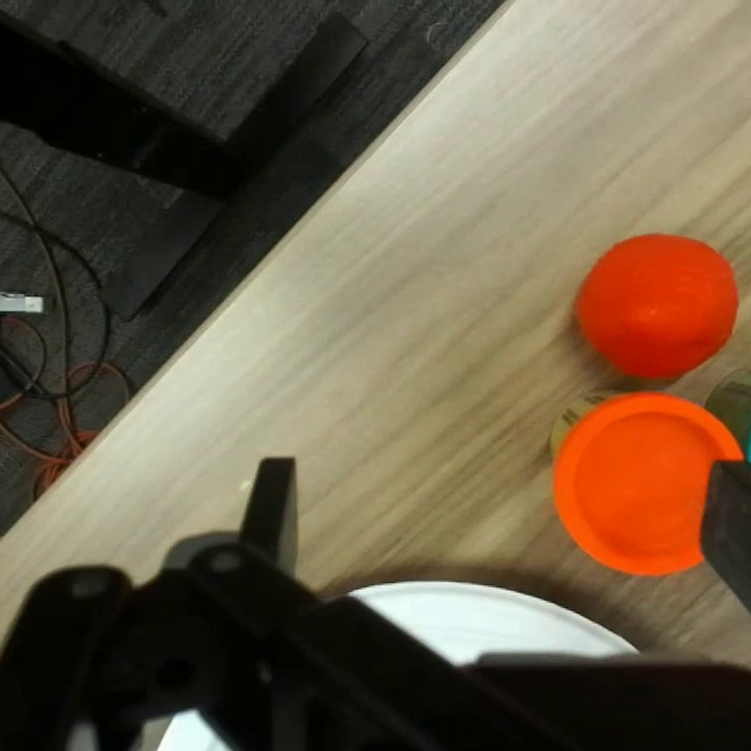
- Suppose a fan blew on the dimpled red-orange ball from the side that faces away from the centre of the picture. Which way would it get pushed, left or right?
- Left.
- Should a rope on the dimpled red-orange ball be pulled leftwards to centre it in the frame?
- Yes.
